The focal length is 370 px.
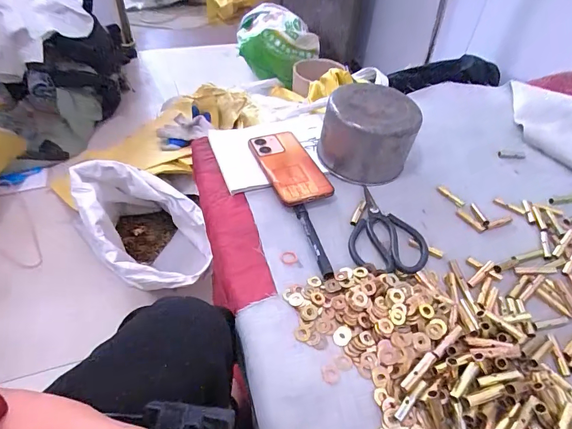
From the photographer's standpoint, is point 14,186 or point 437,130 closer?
point 437,130

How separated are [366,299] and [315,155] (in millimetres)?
263

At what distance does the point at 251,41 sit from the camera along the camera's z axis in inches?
50.03

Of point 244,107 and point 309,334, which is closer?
point 309,334

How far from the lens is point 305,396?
343 millimetres

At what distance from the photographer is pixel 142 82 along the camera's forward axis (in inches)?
55.00

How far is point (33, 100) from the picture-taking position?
1.093 meters

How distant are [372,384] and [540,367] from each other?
0.169 metres

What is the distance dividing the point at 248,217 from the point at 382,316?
20.3 cm

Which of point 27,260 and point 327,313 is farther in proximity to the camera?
point 27,260

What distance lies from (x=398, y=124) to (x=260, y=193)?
0.210m

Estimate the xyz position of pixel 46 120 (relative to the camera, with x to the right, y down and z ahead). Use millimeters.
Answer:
(-760, -298, 1166)

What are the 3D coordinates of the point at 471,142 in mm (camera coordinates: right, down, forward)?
(300, -116, 594)

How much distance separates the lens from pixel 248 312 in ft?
1.291

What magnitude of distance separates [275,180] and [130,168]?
0.369m

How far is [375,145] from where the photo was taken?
19.15 inches

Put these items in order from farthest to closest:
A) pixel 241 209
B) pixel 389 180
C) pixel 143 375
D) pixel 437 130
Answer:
1. pixel 437 130
2. pixel 389 180
3. pixel 241 209
4. pixel 143 375

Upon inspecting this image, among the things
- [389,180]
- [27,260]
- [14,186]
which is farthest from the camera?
[14,186]

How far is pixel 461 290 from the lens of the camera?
42.5 centimetres

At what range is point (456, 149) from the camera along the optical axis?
0.584 metres

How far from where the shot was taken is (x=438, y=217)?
0.508 m

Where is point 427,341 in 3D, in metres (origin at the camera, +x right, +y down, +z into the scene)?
(0.139, 0.125, 0.362)

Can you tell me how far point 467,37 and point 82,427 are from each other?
3.708 feet
